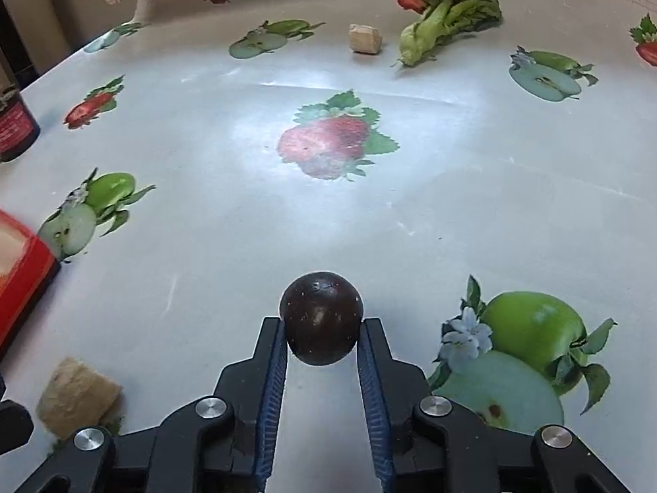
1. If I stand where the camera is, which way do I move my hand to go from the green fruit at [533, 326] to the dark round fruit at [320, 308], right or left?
Left.
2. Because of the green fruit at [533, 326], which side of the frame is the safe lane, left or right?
Left.
